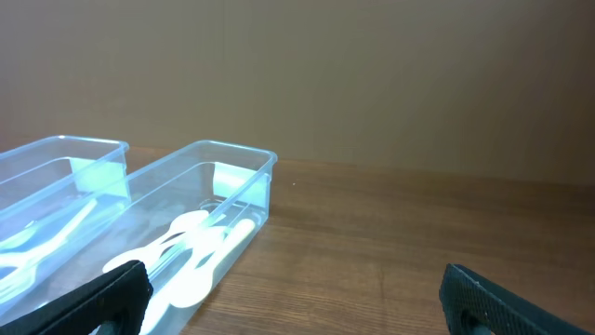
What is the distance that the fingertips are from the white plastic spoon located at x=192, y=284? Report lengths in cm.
23.1 centimetres
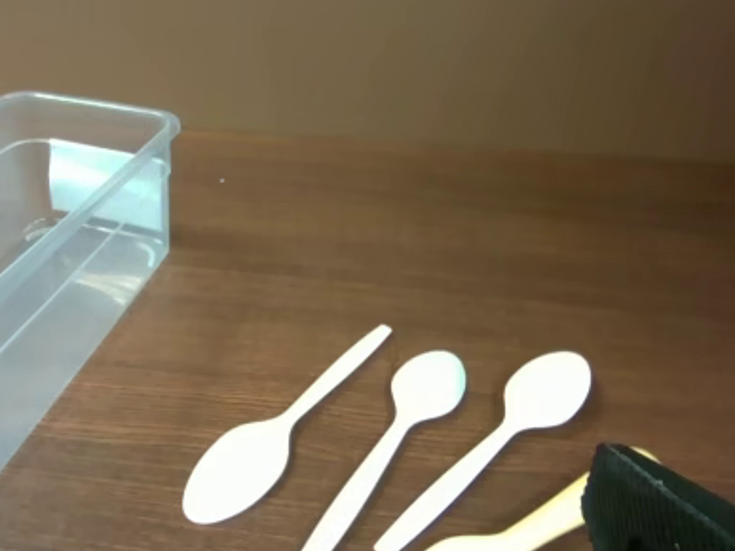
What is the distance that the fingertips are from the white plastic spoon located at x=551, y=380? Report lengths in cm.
29.1 centimetres
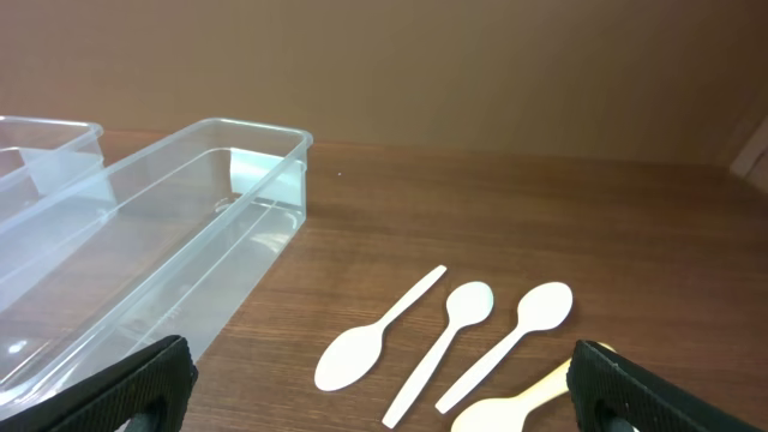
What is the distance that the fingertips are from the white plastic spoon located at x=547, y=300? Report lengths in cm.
29.0 centimetres
